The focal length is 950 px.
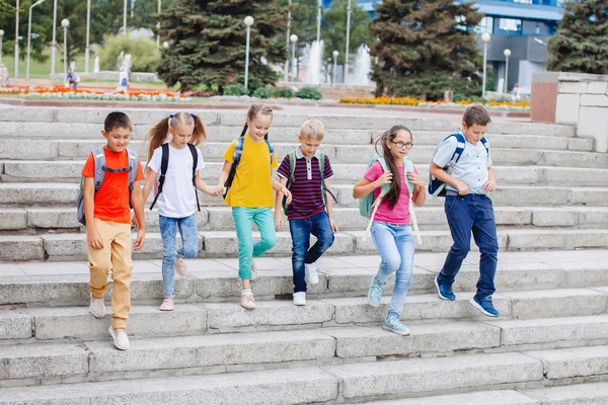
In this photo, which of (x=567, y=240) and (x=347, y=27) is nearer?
(x=567, y=240)

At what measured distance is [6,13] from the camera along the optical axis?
28.4 feet

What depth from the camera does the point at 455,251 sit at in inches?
311

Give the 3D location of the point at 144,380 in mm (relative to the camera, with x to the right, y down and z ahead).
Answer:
(-1092, 1217, 6531)

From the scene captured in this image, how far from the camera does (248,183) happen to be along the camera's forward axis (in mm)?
7504

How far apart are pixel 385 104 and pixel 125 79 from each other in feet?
33.9

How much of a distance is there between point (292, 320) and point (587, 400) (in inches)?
93.0

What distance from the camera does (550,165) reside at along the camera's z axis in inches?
491

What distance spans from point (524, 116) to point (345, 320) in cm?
1430

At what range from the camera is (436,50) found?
123ft

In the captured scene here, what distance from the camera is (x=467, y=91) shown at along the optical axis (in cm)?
3803

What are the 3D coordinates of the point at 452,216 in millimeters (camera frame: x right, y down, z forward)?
(1234, 114, 7934)

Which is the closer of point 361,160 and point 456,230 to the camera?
point 456,230

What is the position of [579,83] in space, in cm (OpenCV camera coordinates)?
(395, -171, 1370)

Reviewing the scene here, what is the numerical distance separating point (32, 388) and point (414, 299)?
327 centimetres

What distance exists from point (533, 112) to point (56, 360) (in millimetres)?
11161

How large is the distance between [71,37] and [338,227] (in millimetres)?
67190

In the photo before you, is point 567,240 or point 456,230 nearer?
point 456,230

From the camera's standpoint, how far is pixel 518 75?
248 feet

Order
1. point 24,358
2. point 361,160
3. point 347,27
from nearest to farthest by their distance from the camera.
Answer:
point 24,358, point 361,160, point 347,27

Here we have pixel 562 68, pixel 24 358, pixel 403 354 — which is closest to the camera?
pixel 24 358

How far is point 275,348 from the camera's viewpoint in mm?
7004

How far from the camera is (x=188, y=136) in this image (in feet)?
23.6
